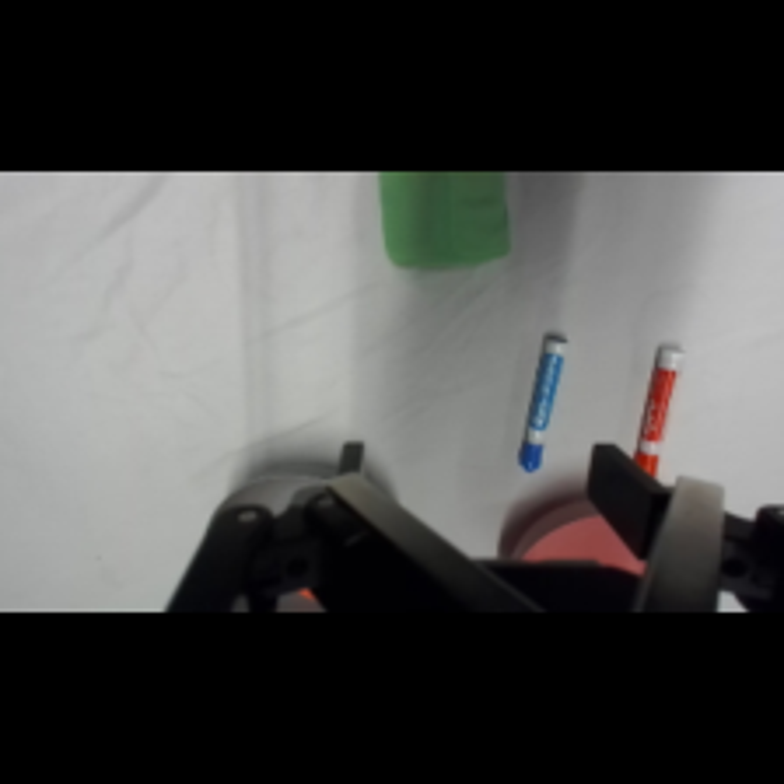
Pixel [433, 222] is 1.1in above the table.
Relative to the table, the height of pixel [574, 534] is 1.2in.
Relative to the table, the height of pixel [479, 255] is 0.8in.
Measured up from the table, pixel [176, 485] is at 0.0in.
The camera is 15.1in above the table.
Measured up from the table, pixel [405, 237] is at 0.8in.
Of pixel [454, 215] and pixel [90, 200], pixel [90, 200] is lower.
